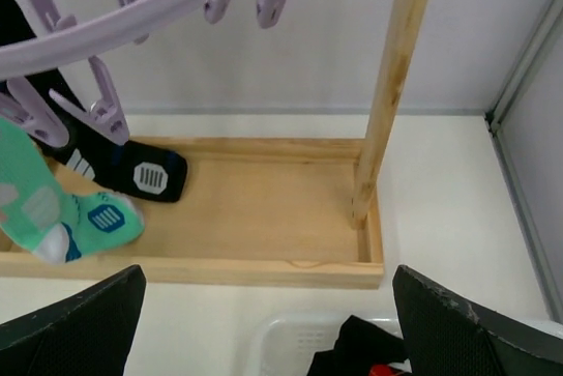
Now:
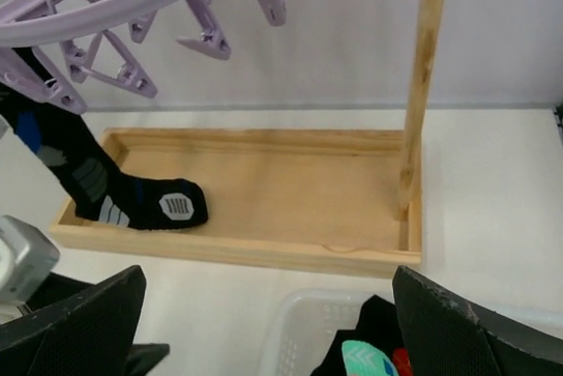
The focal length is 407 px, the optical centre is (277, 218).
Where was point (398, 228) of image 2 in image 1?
[356, 237]
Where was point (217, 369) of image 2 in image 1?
out of view
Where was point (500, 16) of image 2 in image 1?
[440, 29]
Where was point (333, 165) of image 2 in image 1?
[287, 173]
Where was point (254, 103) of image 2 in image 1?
[197, 106]
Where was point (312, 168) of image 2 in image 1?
[265, 177]
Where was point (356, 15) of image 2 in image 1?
[305, 21]
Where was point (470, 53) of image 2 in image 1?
[412, 63]
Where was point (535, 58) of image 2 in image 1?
[469, 69]
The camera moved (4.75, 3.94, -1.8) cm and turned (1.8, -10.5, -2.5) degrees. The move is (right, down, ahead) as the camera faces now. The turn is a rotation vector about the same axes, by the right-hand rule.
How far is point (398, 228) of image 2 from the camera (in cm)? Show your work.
Same point in image 1: (356, 237)
Lens distortion: small
Corrected for the turn = (356, 237) rotated by (-1.8, 10.5, 2.5) degrees = (436, 257)
Shift in x = 436 − 398 = 38 px
Pixels from centre = 436 − 277 = 159 px
Depth = (focal length × move right − pixels from centre × move ahead) / shift = (407 × 4.75 − 159 × (-1.8)) / 38 = (1933.25 − (-286.2)) / 38 = 2219.45 / 38 = 58.4 cm
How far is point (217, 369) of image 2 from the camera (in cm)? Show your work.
Same point in image 1: out of view, so can't triangulate
Depth by eye ≈ 52.0 cm
